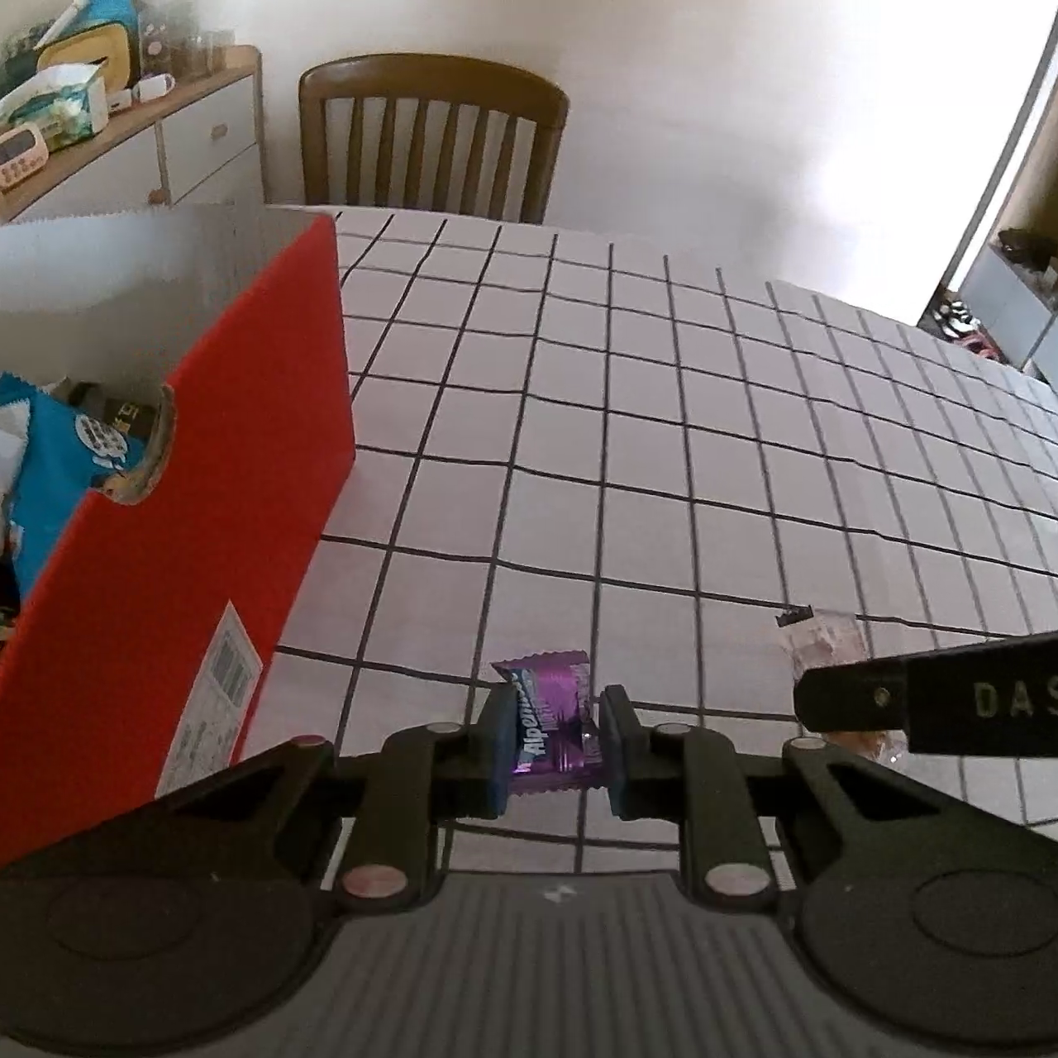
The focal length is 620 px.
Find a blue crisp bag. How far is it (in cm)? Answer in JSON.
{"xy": [74, 449], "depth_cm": 11.8}
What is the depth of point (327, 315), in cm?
16.6
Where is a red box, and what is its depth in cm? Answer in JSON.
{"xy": [240, 330], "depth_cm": 12.0}
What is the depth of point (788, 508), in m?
0.254
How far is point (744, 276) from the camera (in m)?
0.381
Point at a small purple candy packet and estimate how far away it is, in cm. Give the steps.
Location: (556, 729)
Edge pixels: (539, 654), (557, 790)
Size in pixels = √((557 − 539)² + (790 − 654)²) = 137 px
Actual size ≈ 3.4 cm
Distance from the camera = focal length × actual size ÷ size in pixels = 620 × 3.4 ÷ 137 = 15.4 cm
